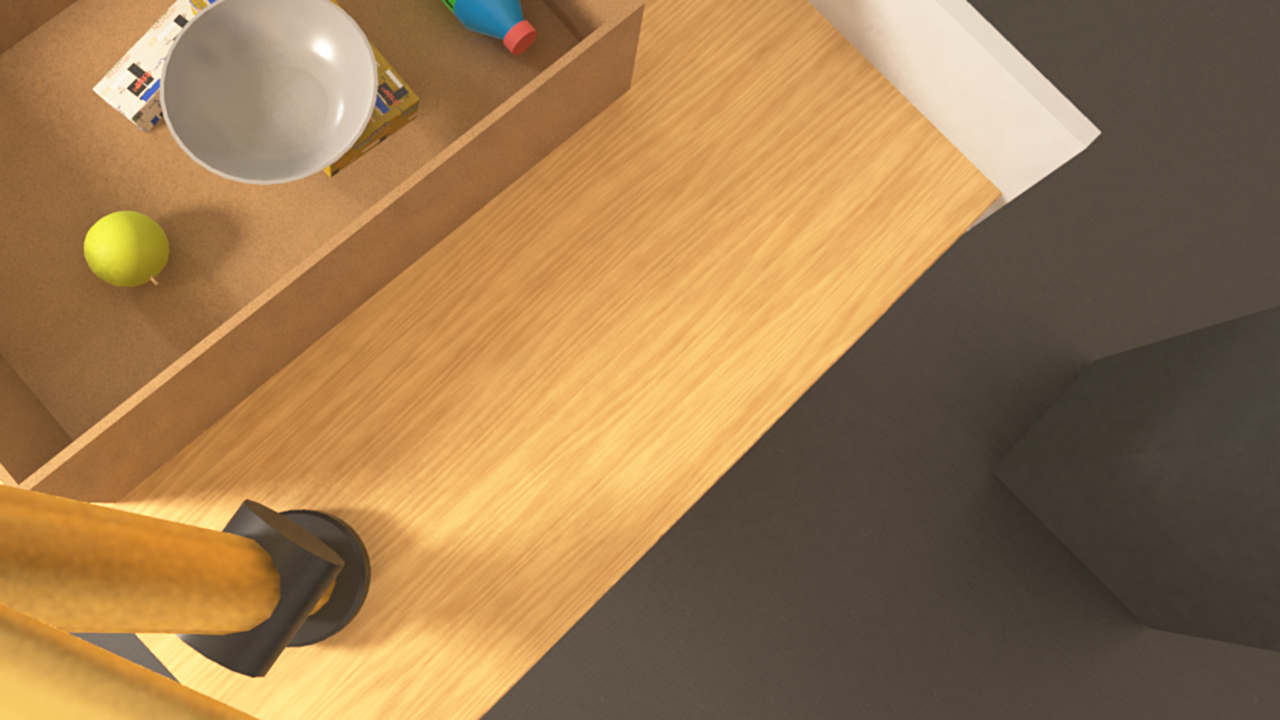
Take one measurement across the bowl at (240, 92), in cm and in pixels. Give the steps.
Physical span ≈ 16.5 cm
Endpoints: (160, 92), (376, 92)
Apparent span = 376 − 160 = 216 px
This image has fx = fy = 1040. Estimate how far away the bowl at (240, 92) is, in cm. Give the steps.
Distance from the camera = focal length × physical span / apparent span = 1040 × 16.5 / 216 = 79.4 cm
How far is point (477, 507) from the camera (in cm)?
93.4
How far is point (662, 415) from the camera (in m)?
0.960
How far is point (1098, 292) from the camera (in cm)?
169.4
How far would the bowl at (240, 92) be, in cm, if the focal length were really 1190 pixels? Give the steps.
Distance from the camera = focal length × physical span / apparent span = 1190 × 16.5 / 216 = 90.9 cm
